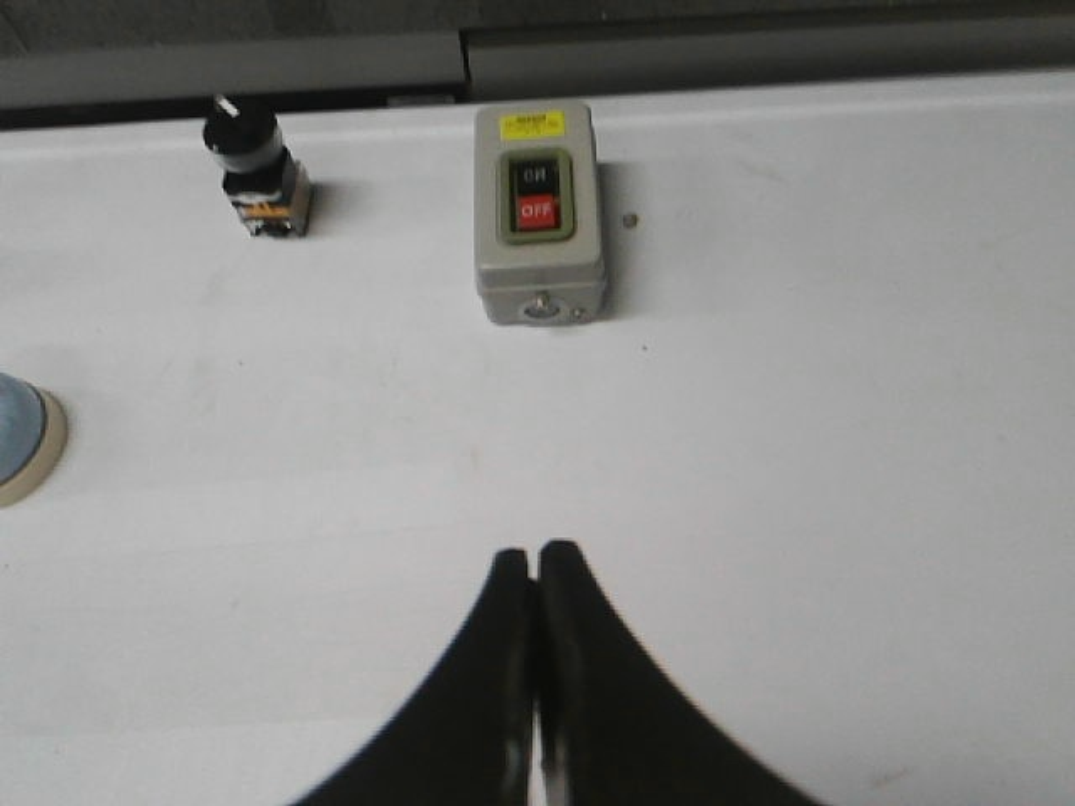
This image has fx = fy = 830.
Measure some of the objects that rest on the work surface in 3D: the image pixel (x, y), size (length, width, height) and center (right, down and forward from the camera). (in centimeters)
1. gray switch box: [540, 257]; [9.7, 5.5, 5.3]; [0.0, -8.8, 39.6] cm

